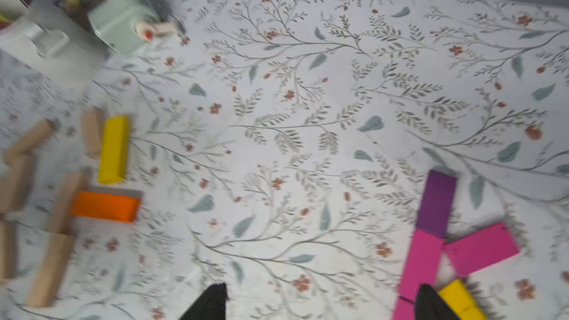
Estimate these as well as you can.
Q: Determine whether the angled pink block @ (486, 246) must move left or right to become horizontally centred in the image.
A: Left.
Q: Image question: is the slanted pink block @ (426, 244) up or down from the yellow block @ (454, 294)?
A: Up.
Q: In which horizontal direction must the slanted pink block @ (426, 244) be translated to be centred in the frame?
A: Left.
